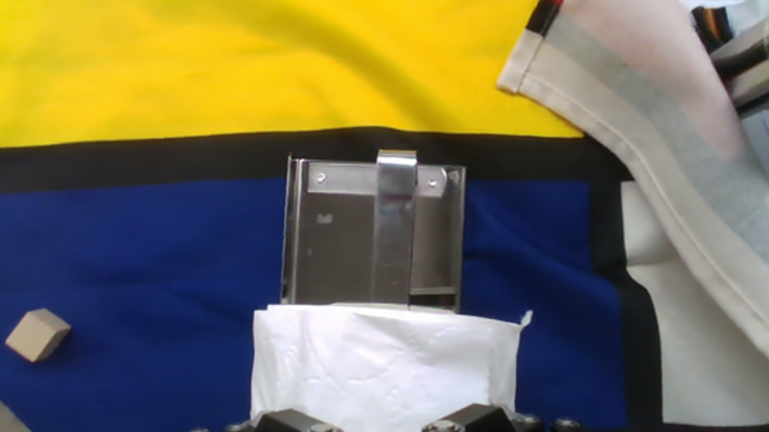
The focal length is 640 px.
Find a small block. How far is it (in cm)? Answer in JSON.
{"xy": [40, 332], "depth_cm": 33.5}
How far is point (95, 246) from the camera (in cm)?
35.8
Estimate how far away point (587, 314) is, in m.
0.367
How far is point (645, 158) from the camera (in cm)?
35.6
